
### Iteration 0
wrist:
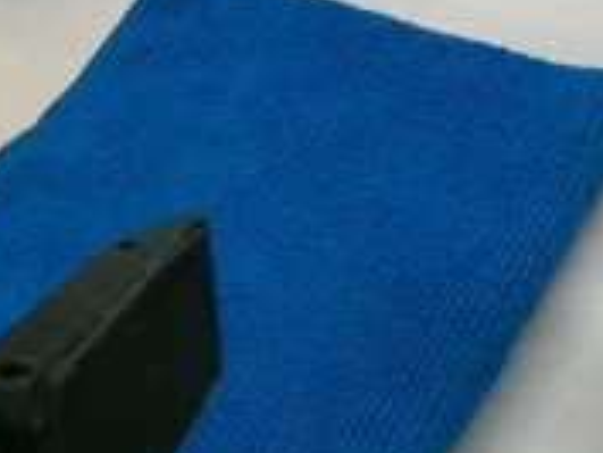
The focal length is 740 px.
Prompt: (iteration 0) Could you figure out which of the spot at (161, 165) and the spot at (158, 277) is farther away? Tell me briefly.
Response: the spot at (161, 165)


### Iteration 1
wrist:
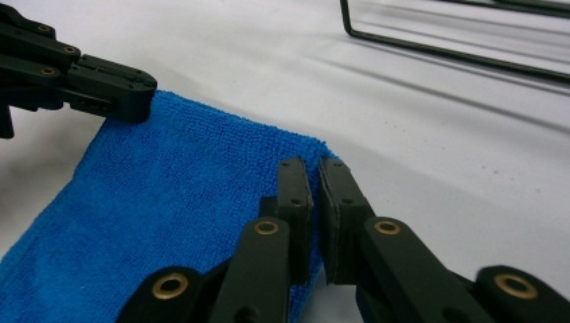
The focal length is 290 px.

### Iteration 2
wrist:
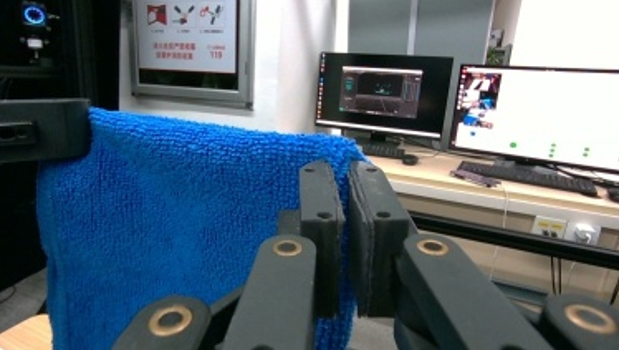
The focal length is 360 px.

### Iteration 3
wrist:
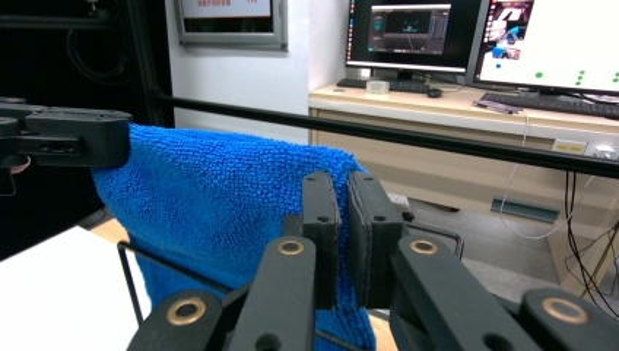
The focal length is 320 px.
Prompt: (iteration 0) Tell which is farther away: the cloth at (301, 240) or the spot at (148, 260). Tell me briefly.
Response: the cloth at (301, 240)

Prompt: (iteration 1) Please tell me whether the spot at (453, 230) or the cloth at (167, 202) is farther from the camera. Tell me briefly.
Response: Looks like the cloth at (167, 202).

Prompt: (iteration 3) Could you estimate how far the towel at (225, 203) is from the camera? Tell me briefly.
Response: I'd say 0.126 metres.

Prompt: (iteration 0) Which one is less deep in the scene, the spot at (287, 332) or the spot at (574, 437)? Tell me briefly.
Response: It looks like the spot at (574, 437) is nearer.

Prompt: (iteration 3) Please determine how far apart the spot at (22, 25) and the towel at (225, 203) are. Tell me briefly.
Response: Somewhere around 1.481 metres.

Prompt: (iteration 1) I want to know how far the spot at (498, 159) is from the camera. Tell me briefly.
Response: Close to 0.127 metres.

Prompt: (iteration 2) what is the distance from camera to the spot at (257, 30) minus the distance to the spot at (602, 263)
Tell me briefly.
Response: The spot at (257, 30) is 0.537 metres farther back.

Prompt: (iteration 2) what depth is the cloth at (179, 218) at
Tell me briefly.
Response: 0.142 metres, roughly.

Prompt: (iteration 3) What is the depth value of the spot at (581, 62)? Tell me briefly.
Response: About 1.202 metres from the camera.

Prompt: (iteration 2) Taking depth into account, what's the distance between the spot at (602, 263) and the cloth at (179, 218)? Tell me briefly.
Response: Somewhere around 1.032 metres.

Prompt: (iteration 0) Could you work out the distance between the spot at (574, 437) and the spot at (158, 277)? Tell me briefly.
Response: Somewhere around 0.092 metres.

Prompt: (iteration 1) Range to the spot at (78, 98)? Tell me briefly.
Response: 0.152 metres.

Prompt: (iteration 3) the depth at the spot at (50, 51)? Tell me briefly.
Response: Roughly 1.259 metres.

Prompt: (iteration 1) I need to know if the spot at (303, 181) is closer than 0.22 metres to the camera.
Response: yes

